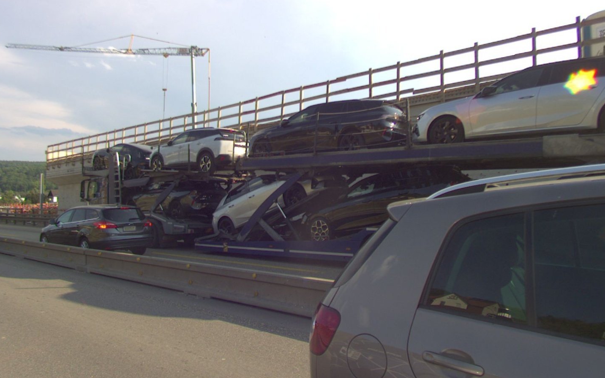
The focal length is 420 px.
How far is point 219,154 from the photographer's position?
12.6 m

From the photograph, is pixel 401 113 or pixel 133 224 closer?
pixel 401 113

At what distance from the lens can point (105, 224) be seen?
10206 mm

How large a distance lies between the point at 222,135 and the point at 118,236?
14.1ft

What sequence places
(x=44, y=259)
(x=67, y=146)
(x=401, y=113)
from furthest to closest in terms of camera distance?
(x=67, y=146) → (x=44, y=259) → (x=401, y=113)

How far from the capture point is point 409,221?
5.37 feet

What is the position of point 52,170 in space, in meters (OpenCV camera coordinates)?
(-21.44, -1.54, 34.55)

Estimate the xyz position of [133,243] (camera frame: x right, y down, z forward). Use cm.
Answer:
(-425, 133, 1021)

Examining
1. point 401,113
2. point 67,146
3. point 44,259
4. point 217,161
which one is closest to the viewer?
point 401,113

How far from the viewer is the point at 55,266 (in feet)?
32.7

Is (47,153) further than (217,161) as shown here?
Yes

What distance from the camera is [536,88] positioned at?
7.80 meters

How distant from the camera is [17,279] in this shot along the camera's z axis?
8.02m

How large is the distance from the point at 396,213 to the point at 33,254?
40.1 feet

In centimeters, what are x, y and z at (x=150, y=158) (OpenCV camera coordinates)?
(-561, -111, 1514)

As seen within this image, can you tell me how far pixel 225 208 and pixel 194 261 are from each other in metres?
3.25

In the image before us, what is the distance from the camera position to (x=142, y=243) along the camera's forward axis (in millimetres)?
10514

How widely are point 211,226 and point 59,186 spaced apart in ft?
97.1

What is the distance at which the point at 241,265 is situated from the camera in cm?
1017

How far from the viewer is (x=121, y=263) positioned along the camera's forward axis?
8.15 m

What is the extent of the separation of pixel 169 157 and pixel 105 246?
4.57 metres

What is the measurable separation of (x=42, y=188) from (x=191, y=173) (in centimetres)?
3490

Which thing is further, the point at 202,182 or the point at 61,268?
the point at 202,182
